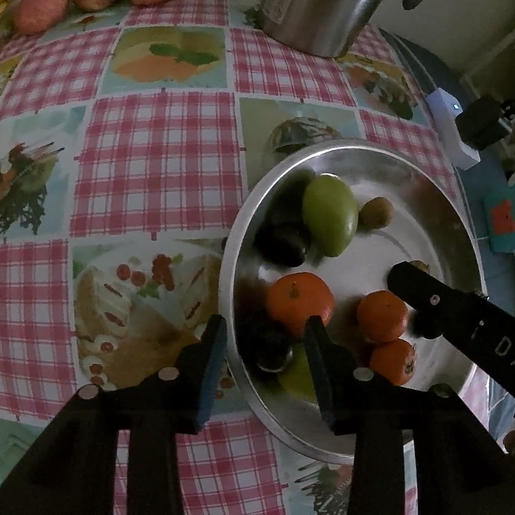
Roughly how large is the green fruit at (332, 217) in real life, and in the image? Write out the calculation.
Actual size: about 4.7 cm
Edges: (313, 179), (347, 245)
Size in the image = sqrt((347 - 313)^2 + (245 - 179)^2) = 74 px
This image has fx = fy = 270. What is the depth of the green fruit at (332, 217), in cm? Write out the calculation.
Depth = focal length * actual size / size in the image = 270 * 4.7 / 74 = 17.1 cm
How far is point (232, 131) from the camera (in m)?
0.196
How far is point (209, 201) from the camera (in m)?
0.179
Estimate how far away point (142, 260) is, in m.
0.159
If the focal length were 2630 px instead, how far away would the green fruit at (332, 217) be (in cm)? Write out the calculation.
Depth = focal length * actual size / size in the image = 2630 * 4.7 / 74 = 167.0 cm
